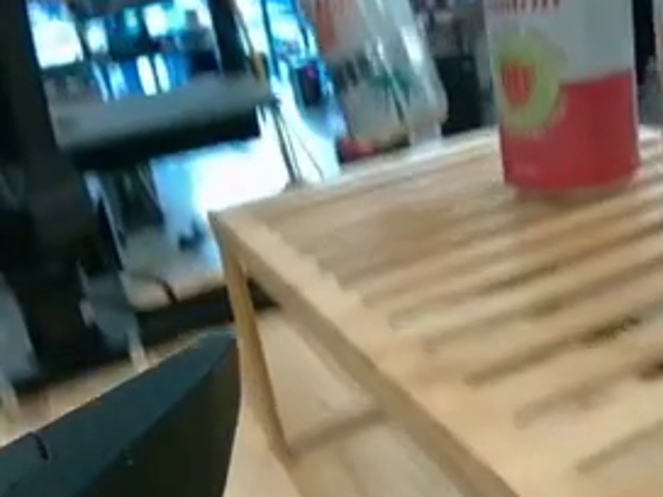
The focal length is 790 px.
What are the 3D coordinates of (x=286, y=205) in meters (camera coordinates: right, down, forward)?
(-0.024, -0.024, 0.452)

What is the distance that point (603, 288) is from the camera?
10.28 inches

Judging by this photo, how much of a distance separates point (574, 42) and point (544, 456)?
0.676ft

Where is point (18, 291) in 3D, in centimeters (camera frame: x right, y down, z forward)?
(-25.8, 3.5, 68.3)

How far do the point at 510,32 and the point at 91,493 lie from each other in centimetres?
30.9

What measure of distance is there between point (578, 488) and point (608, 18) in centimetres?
22.8

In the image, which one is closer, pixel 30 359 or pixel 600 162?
pixel 600 162

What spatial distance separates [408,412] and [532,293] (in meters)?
0.07

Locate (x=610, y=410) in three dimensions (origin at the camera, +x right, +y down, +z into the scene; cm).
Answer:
(7.1, 4.1, 19.4)

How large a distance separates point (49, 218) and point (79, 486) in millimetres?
629

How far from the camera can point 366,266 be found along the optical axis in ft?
1.08

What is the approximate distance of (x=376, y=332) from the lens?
269 millimetres

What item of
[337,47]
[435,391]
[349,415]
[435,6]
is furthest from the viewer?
[435,6]

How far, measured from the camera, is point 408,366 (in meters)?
0.24

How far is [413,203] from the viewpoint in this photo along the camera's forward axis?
40.7cm

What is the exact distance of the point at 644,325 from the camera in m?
0.23

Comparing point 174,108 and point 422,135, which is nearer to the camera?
point 422,135

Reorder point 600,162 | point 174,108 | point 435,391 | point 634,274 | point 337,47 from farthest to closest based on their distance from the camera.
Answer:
1. point 174,108
2. point 337,47
3. point 600,162
4. point 634,274
5. point 435,391

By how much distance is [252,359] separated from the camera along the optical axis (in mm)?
507

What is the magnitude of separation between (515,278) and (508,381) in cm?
7.5

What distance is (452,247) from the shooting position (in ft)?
1.09

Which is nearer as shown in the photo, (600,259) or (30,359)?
(600,259)

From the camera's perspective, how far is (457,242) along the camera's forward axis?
33.7 cm
